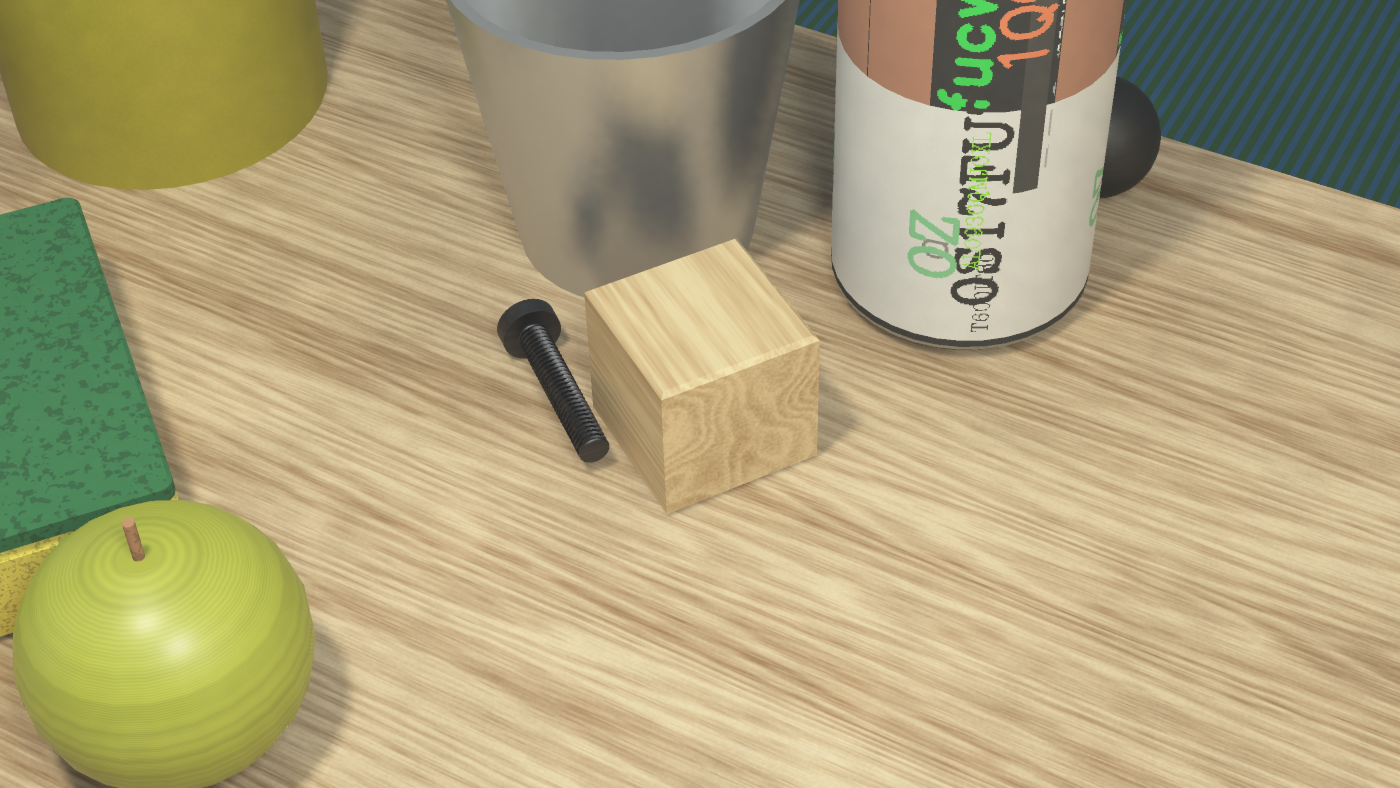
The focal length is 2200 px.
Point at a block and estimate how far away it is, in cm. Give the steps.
Position in the image: (703, 374)
Endpoints: (663, 264), (749, 481)
Span in pixels = √((749 − 663)² + (481 − 264)²) = 233 px
Actual span ≈ 5.5 cm
Depth = focal length × actual span / span in pixels = 2200 × 5.5 / 233 = 51.9 cm
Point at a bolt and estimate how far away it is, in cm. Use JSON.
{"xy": [536, 343], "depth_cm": 53.9}
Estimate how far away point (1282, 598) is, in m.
0.492
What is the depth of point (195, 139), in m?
0.593
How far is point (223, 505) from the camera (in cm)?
51.9
